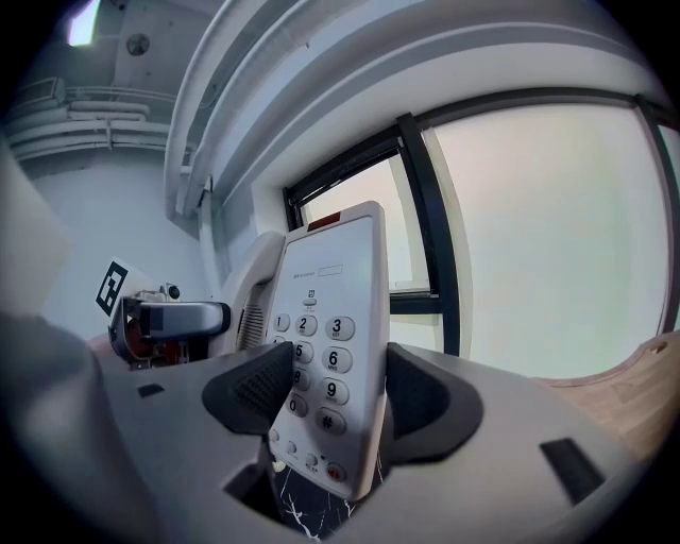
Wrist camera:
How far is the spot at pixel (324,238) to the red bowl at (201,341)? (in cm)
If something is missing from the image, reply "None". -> None
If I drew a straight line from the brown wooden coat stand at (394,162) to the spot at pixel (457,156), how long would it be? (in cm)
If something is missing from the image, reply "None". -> None
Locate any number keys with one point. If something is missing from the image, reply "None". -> (339,328)
